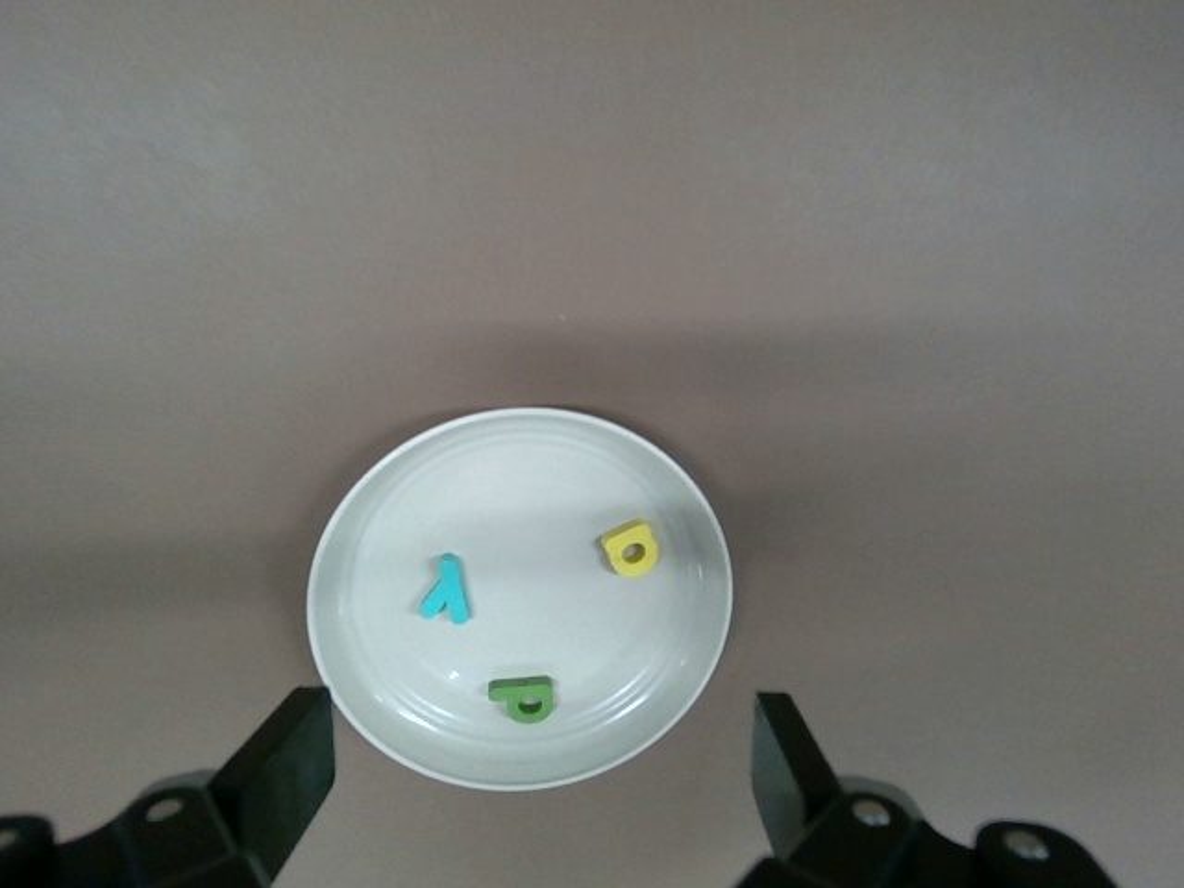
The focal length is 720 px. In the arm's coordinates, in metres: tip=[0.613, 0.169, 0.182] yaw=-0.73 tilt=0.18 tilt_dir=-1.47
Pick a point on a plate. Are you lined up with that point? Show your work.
Plate: at (554, 483)
Where the gripper would land: (518, 483)
Error right in the picture ~ 0.017 m
Error up in the picture ~ -0.001 m
Picture right, in the arm's axes = (cos(yaw), sin(yaw)) = (cos(-0.73), sin(-0.73)) = (0.745, -0.667)
Picture up, in the arm's axes = (-sin(yaw), cos(yaw)) = (0.667, 0.745)
Move = error right * picture right + error up * picture up = 0.017 * (0.745, -0.667) + (-0.001) * (0.667, 0.745) = (0.012, -0.012) m
Goal = tip + move = (0.613, 0.169) + (0.012, -0.012) = (0.625, 0.157) m
Length of the move = sqrt(0.012**2 + (-0.012)**2) = 0.017 m
Lined up (within 0.02 m)? 0.017 < 0.02, so yes
